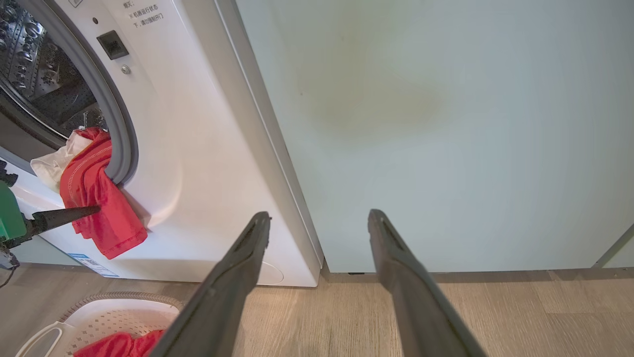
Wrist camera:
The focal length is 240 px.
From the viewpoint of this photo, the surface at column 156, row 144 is 12 in away.
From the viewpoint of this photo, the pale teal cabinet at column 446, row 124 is 9 in away.
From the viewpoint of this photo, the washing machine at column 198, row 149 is 11 in away.
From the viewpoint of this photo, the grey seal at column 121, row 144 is 12 in away.
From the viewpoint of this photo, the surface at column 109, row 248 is 14 in away.
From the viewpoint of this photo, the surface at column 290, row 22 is 7 in away.
